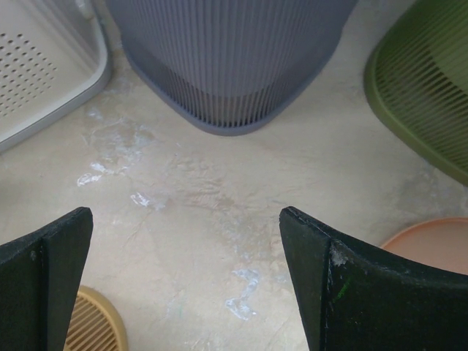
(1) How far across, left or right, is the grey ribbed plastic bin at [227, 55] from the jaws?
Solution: right 3.0 centimetres
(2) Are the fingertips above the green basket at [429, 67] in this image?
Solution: no
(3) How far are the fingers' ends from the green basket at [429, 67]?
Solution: 29.8 centimetres
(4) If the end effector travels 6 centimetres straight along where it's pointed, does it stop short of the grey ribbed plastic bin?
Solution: yes
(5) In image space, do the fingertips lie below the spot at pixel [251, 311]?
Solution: no
